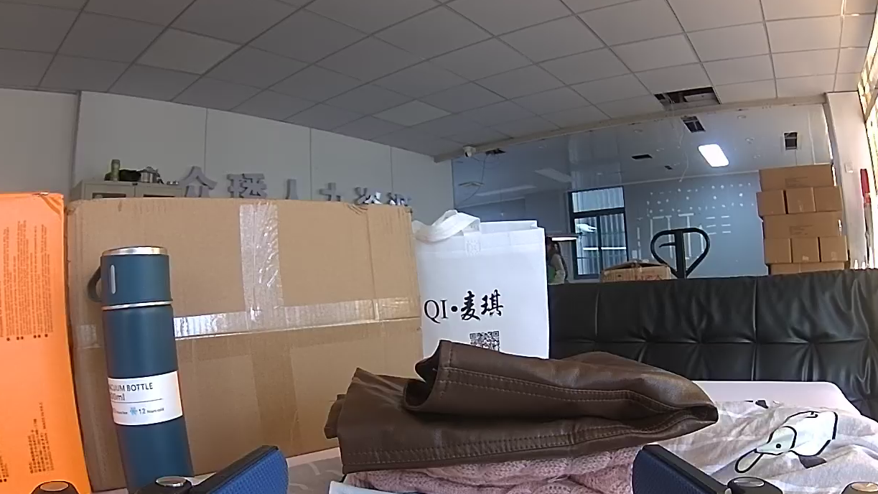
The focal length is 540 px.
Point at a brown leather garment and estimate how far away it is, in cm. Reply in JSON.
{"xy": [480, 406], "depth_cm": 31.5}
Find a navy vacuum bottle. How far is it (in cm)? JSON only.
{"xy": [133, 279], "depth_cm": 37.2}
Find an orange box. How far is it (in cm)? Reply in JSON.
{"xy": [9, 253], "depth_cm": 34.4}
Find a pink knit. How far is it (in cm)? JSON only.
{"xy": [600, 477], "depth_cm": 32.5}
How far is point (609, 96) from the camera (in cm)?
430.1
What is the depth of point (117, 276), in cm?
36.5
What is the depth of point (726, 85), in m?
3.849
